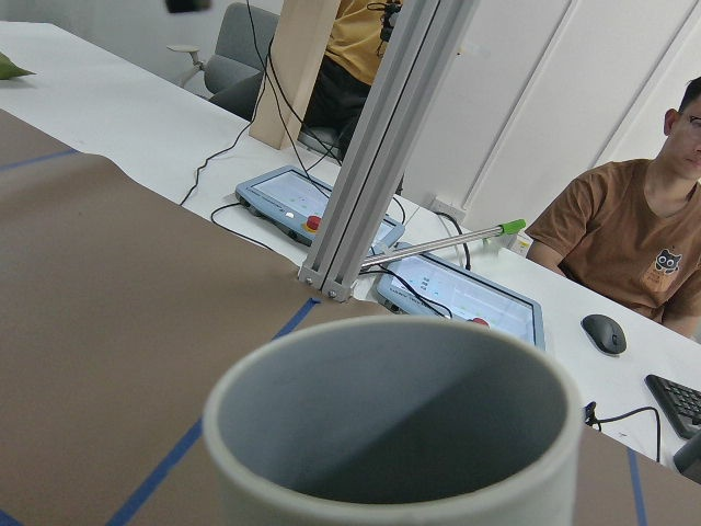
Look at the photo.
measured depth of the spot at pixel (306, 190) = 104.5 cm
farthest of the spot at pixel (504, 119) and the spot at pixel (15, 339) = The spot at pixel (504, 119)
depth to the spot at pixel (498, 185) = 241.8 cm
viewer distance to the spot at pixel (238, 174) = 106.1 cm
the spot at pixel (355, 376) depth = 14.9 cm
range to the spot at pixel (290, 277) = 62.0 cm
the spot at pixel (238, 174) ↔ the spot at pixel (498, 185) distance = 166.1 cm
